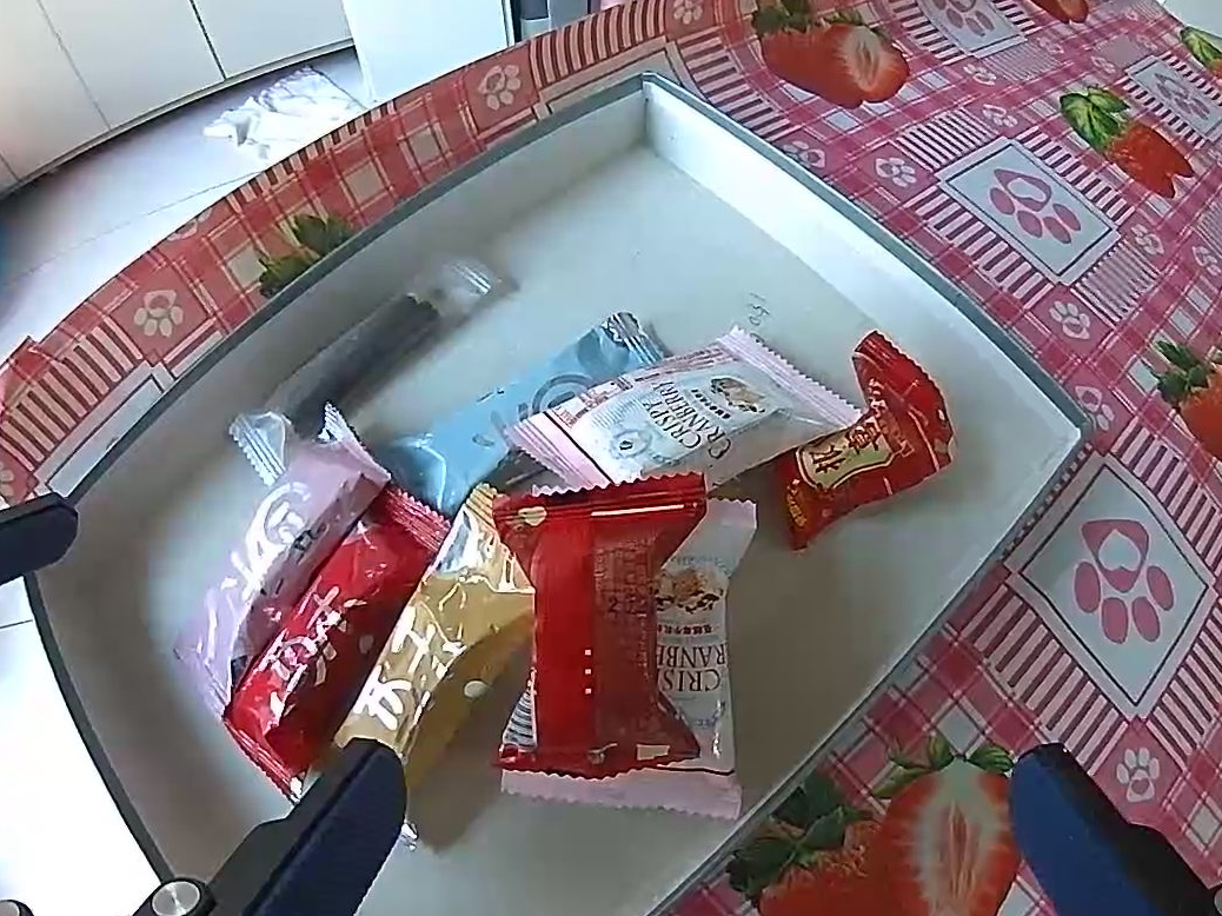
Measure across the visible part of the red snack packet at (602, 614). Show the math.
Real span ~ 6.0 cm
Endpoints: (599, 489), (606, 776)
Apparent span = sqrt((606 - 599)**2 + (776 - 489)**2) = 287 px
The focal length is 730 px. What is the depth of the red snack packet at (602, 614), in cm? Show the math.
Distance = focal length * real span / apparent span = 730 * 6.0 / 287 = 15.3 cm
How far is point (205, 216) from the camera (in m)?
0.179
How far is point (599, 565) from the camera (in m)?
0.142
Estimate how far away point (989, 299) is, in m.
0.255
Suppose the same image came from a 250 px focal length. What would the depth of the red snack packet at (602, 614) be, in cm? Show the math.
Distance = focal length * real span / apparent span = 250 * 6.0 / 287 = 5.2 cm
